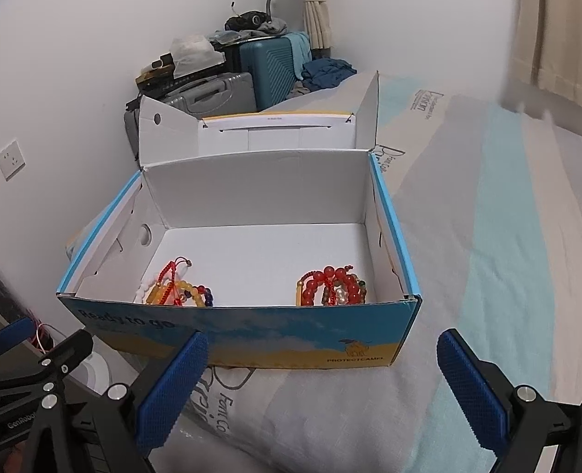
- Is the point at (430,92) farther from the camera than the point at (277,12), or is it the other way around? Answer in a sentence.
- From the camera's viewpoint, the farther of the point at (430,92) and the point at (277,12) is the point at (277,12).
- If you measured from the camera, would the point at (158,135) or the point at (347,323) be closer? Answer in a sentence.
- In the comparison between the point at (158,135) and the point at (347,323), the closer to the camera is the point at (347,323).
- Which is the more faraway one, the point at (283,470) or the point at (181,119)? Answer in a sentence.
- Checking the point at (283,470) against the point at (181,119), the farther from the camera turns out to be the point at (181,119).
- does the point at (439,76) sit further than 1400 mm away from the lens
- no
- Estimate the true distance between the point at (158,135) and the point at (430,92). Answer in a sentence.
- Taking depth into account, the point at (158,135) and the point at (430,92) are 1011 mm apart.
